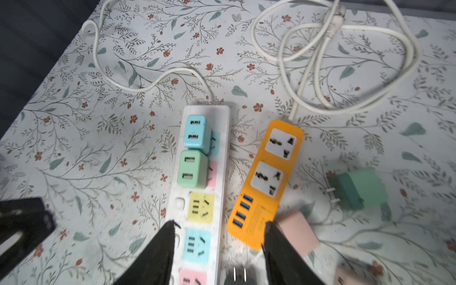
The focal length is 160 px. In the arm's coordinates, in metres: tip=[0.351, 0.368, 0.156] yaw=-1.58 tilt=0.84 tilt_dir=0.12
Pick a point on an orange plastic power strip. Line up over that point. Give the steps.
Orange plastic power strip: at (266, 180)
Where the gripper would land: (235, 218)
Offset right in the image ≈ 0.043 m
Offset up in the image ≈ 0.043 m
Image right, in the arm's axes = (cos(yaw), sin(yaw)) = (cos(-1.58), sin(-1.58)) = (-0.009, -1.000)
Image up, in the arm's axes = (-sin(yaw), cos(yaw)) = (1.000, -0.009)
Move = offset right × image right + offset up × image up = 0.043 × (-0.009, -1.000) + 0.043 × (1.000, -0.009) = (0.043, -0.043) m
New position = tip + move = (0.351, 0.368) + (0.043, -0.043) = (0.394, 0.325) m
Distance to move = √(0.043² + (-0.043)²) = 0.061 m
Lined up before moving (within 0.02 m)? 0.061 ≥ 0.02, so no
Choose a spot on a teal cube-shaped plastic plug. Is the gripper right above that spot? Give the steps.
Teal cube-shaped plastic plug: at (193, 162)
Where the gripper would land: (235, 218)
Offset right in the image ≈ -0.044 m
Offset up in the image ≈ 0.058 m
Image right, in the arm's axes = (cos(yaw), sin(yaw)) = (cos(-1.58), sin(-1.58)) = (-0.009, -1.000)
Image up, in the arm's axes = (-sin(yaw), cos(yaw)) = (1.000, -0.009)
Move = offset right × image right + offset up × image up = -0.044 × (-0.009, -1.000) + 0.058 × (1.000, -0.009) = (0.058, 0.043) m
New position = tip + move = (0.351, 0.368) + (0.058, 0.043) = (0.409, 0.411) m
Distance to move = √(0.058² + 0.043²) = 0.072 m
Lined up (within 0.02 m)? 0.072 ≥ 0.02, so no
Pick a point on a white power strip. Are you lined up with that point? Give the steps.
White power strip: at (195, 269)
Where the gripper would land: (235, 218)
Offset right in the image ≈ -0.051 m
Offset up in the image ≈ -0.053 m
Image right, in the arm's axes = (cos(yaw), sin(yaw)) = (cos(-1.58), sin(-1.58)) = (-0.009, -1.000)
Image up, in the arm's axes = (-sin(yaw), cos(yaw)) = (1.000, -0.009)
Move = offset right × image right + offset up × image up = -0.051 × (-0.009, -1.000) + (-0.053) × (1.000, -0.009) = (-0.053, 0.051) m
New position = tip + move = (0.351, 0.368) + (-0.053, 0.051) = (0.298, 0.419) m
Distance to move = √((-0.053)² + 0.051²) = 0.074 m
Lined up (within 0.02 m)? 0.074 ≥ 0.02, so no
